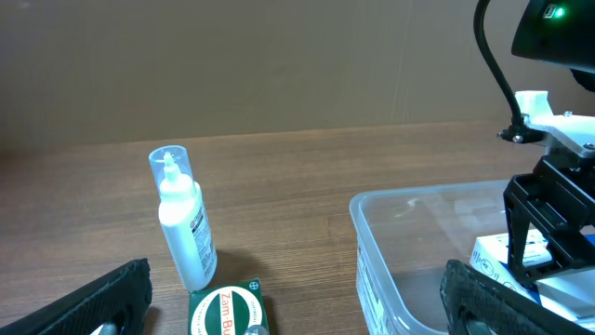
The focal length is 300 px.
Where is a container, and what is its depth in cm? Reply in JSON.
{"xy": [420, 223], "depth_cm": 29.7}
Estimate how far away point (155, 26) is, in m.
0.50
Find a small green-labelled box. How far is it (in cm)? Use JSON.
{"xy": [226, 313], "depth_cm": 24.1}
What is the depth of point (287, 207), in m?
0.41
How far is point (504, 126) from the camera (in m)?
0.62
